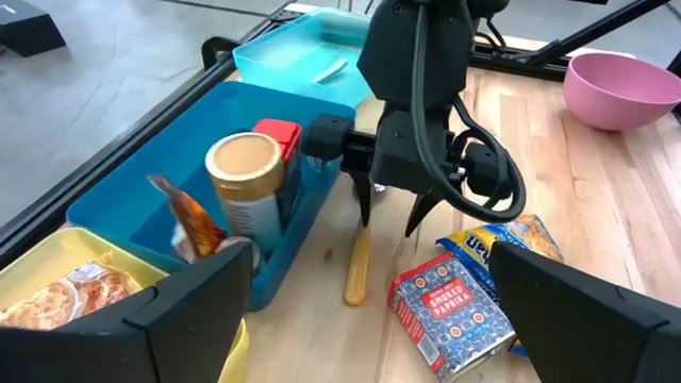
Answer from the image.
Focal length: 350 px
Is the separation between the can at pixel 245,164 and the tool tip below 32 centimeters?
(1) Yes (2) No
1
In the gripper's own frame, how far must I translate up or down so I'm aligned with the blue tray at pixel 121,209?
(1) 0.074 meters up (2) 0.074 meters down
2
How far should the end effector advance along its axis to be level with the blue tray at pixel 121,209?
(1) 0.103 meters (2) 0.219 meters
2
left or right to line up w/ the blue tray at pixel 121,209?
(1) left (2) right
1
